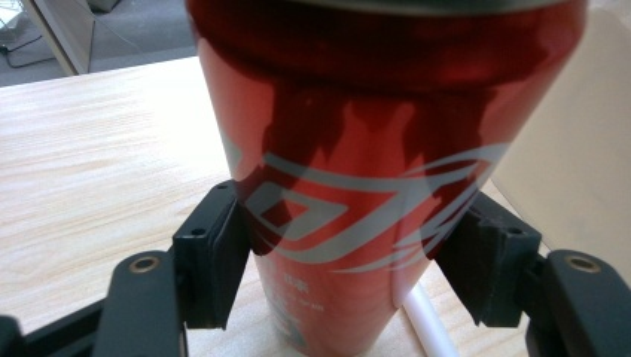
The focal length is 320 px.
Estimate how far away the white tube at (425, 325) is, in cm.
14.2
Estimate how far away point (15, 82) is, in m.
1.27
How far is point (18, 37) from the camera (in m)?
1.47
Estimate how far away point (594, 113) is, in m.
0.14
